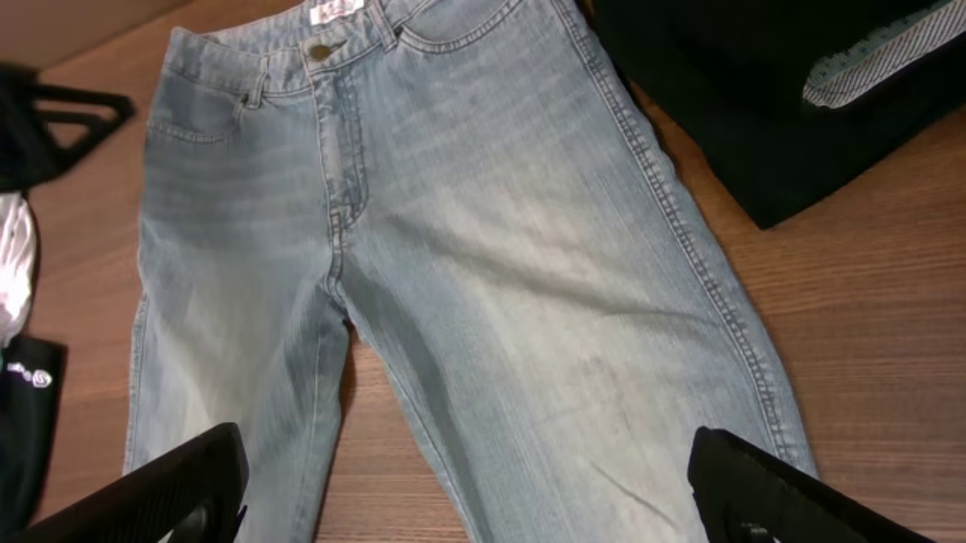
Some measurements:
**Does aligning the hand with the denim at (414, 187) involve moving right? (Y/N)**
N

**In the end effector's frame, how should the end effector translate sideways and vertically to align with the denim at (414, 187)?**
left by 2.0 inches / down by 1.1 inches

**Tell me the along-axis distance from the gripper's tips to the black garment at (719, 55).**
9.3 inches

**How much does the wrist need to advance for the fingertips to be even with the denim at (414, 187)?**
11.8 inches

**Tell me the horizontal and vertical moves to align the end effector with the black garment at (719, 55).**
right by 5.4 inches / up by 2.7 inches

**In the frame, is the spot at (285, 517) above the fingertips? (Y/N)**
N

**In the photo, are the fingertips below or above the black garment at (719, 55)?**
below

